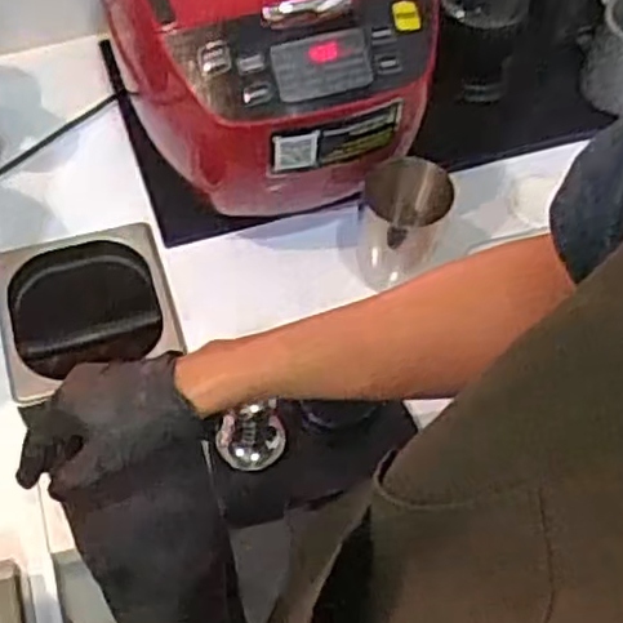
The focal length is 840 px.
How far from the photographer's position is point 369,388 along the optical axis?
1.753 ft

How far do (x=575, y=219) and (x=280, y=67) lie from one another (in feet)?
0.985

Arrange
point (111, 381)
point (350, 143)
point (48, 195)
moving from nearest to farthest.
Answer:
1. point (111, 381)
2. point (350, 143)
3. point (48, 195)

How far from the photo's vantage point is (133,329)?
78.9 centimetres

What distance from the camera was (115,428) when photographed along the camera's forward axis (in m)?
0.520

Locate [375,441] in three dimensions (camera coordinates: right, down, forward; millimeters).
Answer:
(52, 110, 703)

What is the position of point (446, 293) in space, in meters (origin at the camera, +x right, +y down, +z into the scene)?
(0.078, -0.008, 0.519)

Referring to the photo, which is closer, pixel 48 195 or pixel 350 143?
pixel 350 143

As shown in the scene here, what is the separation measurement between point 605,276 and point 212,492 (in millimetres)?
432

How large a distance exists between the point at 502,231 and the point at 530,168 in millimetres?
87

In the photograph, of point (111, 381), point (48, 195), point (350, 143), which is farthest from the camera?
point (48, 195)

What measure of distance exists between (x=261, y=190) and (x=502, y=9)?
31.4cm

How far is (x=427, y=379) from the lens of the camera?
52.8cm

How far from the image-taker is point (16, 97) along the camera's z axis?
893 millimetres

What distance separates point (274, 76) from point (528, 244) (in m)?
0.256

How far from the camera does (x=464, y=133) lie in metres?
0.943

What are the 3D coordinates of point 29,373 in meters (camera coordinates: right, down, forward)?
(-0.254, 0.055, 0.732)

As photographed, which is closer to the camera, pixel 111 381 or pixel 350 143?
pixel 111 381

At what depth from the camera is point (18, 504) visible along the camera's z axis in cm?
65.5

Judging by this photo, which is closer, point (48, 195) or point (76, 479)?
point (76, 479)

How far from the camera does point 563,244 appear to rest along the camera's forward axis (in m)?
0.463

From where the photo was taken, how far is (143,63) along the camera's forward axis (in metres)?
0.793

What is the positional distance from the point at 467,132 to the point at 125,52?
0.362 meters
